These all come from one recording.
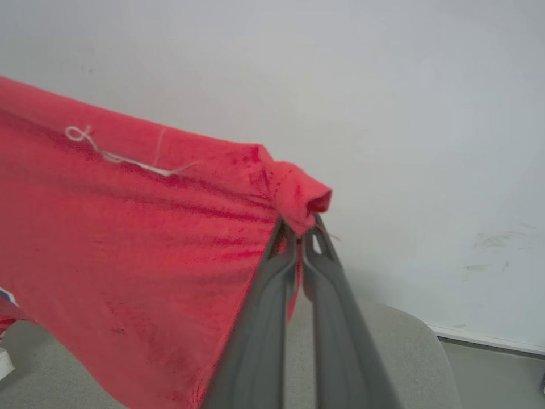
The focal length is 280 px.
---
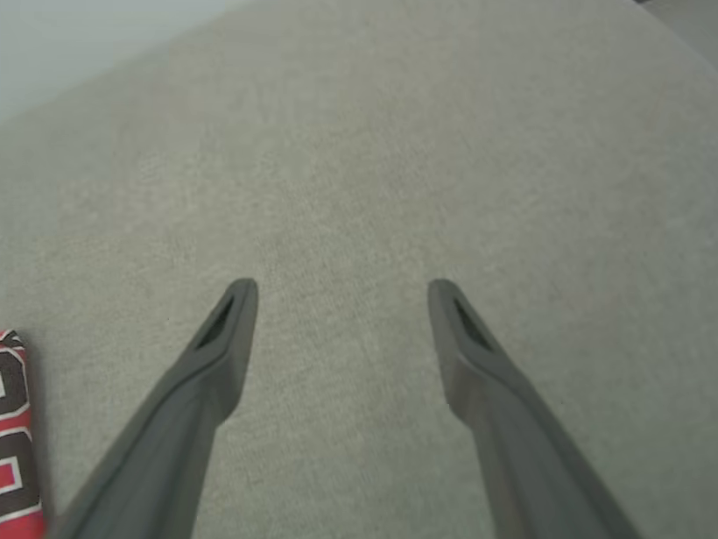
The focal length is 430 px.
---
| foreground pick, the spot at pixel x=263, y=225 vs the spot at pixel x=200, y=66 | The spot at pixel x=263, y=225. |
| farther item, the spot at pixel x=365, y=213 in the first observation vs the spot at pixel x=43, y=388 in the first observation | The spot at pixel x=365, y=213 in the first observation. |
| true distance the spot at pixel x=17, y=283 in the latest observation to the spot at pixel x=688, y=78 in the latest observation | 44 cm. |
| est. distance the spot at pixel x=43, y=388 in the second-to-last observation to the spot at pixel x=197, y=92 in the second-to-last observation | 42 cm. |
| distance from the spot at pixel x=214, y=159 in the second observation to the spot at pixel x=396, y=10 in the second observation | 18 cm. |
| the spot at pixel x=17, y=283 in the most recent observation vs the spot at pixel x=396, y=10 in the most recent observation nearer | The spot at pixel x=17, y=283 in the most recent observation. |
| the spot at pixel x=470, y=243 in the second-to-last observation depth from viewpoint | 51 cm. |
